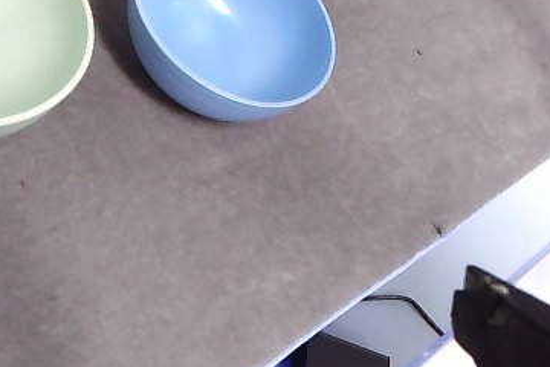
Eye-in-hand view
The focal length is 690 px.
- Quick sanity check: is the blue bowl located at x=231, y=28 closer than 0.2 m to the end effector tips? Reply YES or NO.
- NO
